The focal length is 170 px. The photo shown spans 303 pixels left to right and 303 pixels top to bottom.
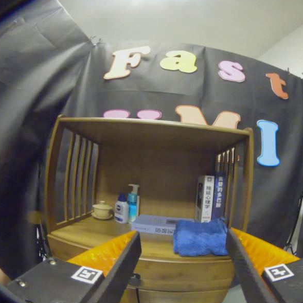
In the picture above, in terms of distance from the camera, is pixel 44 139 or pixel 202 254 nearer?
pixel 202 254

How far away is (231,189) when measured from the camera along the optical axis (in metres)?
0.475

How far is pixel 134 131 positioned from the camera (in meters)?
0.509

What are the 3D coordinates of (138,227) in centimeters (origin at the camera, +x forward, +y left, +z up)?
(52.9, 5.7, -29.5)

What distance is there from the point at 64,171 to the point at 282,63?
1977 millimetres

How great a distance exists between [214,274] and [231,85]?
1038 mm

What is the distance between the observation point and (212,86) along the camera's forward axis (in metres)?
0.858

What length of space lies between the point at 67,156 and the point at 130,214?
49.1 cm

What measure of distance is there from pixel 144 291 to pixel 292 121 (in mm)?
1214

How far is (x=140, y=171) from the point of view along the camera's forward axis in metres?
0.736

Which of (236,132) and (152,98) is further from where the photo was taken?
(152,98)

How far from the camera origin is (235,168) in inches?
17.59

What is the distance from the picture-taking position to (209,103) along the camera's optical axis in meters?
0.829

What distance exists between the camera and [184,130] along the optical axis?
1.441ft

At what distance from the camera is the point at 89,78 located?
37.68 inches

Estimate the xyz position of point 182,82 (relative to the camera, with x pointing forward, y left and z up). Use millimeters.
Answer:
(877, -154, 455)

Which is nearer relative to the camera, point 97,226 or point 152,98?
point 97,226
